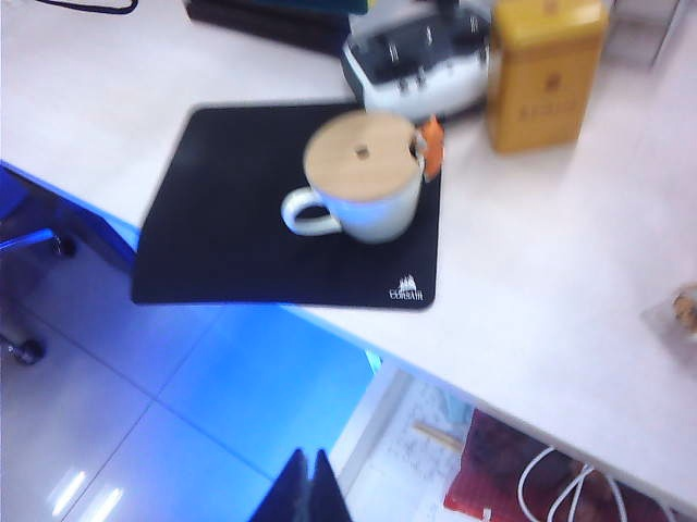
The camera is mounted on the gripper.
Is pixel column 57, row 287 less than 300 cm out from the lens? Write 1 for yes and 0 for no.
1
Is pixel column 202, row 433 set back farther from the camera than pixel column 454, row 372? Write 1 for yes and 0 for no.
1
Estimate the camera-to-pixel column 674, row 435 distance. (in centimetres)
Depth: 35.0 cm.
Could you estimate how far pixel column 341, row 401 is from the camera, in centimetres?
Its depth is about 117.5 cm.
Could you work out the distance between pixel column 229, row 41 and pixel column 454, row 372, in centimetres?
I'd say 55.9 cm.
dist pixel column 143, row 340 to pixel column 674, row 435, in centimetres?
Roughly 129.3 cm in a straight line.
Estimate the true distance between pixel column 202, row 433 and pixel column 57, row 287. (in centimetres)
Around 70.7 cm.
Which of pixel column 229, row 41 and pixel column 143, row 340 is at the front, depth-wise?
That's pixel column 229, row 41.
